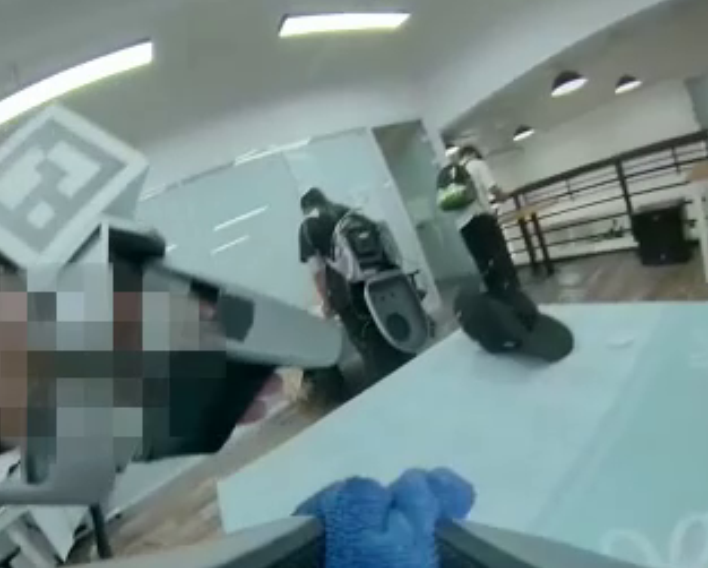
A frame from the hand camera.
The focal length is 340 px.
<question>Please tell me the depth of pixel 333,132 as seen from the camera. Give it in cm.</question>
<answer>around 362.0 cm</answer>
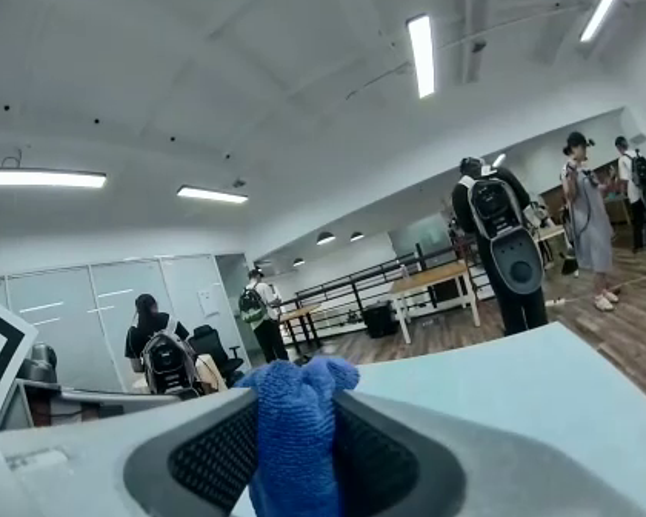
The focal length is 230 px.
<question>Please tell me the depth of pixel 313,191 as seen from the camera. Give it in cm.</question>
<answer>around 427.1 cm</answer>
